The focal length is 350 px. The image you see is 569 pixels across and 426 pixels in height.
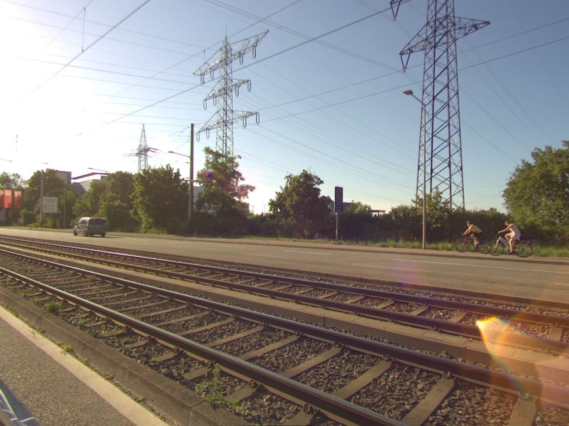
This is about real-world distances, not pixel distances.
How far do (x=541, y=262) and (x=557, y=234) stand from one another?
27.8ft

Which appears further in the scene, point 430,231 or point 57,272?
point 430,231

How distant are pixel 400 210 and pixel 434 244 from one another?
414 centimetres

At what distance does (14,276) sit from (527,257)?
1886 centimetres

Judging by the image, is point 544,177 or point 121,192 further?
point 121,192

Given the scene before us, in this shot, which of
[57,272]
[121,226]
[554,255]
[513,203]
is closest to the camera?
[57,272]

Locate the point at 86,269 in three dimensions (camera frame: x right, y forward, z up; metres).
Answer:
(-6.47, 11.49, -1.80)

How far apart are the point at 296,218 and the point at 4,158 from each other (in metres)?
22.0

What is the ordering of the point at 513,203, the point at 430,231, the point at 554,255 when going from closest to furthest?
1. the point at 554,255
2. the point at 430,231
3. the point at 513,203

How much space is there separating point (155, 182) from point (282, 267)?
32878 mm

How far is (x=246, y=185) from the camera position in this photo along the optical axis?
37.4 metres

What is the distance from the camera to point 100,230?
3439cm

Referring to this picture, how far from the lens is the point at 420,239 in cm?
2418

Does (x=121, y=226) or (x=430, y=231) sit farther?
(x=121, y=226)

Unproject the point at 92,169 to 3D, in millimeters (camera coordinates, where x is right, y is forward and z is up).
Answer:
(-26598, 48689, 5883)

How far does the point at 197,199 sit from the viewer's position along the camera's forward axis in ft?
126

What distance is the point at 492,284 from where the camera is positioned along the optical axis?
876 centimetres

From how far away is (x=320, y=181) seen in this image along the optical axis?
2902 centimetres

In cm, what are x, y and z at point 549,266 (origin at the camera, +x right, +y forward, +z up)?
(961, 1299, -190)

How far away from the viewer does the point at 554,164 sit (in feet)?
78.3

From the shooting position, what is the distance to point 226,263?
12.3m

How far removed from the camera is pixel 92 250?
56.5 ft

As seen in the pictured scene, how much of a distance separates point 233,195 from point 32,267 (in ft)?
80.7
